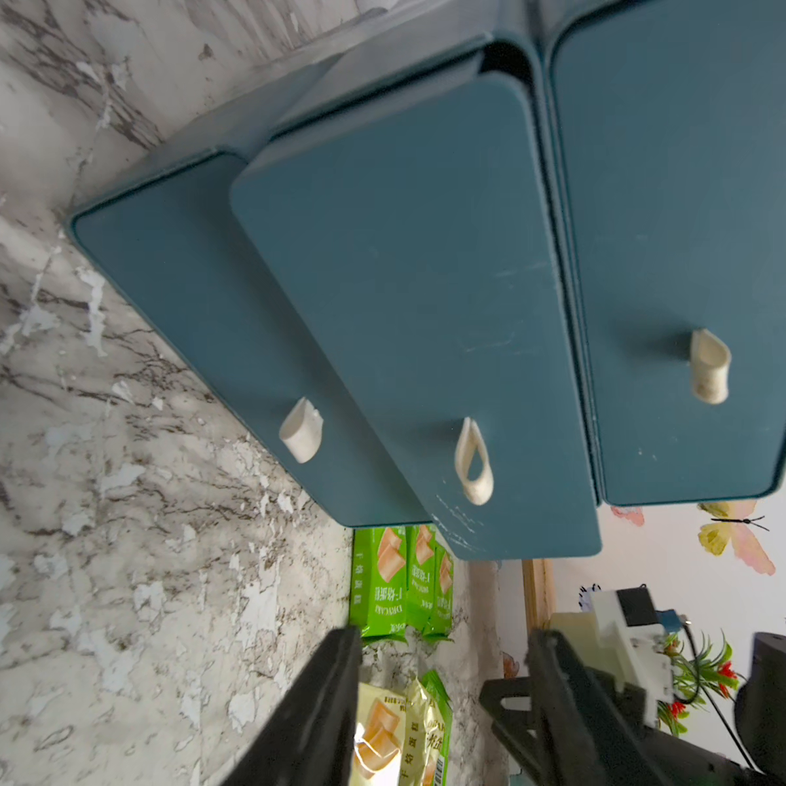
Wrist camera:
[INFO] the thin white handle near 479,489 lateral offset from the fingertips: 1.2 cm to the right
[INFO] depth of the small pale knob near 304,424: 17.4 cm
[INFO] pre-approach fingertip alignment for the small pale knob near 304,424: 5.5 cm to the left, 0.2 cm up
[INFO] L/R offset from the jaws to the green cookie packet near 378,577: 4.0 cm to the left
